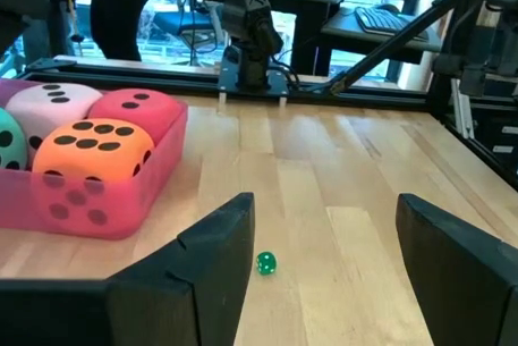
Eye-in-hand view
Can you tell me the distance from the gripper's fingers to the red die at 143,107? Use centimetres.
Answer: About 33.7 cm
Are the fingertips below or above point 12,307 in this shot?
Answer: Above
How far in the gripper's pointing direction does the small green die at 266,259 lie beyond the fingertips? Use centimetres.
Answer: About 17.6 cm
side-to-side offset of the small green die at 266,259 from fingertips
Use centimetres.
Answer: 3.1 cm to the left
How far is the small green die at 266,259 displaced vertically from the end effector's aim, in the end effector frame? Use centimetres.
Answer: 15.2 cm down
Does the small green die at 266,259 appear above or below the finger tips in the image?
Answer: Below
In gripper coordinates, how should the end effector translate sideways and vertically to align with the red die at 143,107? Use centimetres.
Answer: 16.9 cm to the left / 4.1 cm down
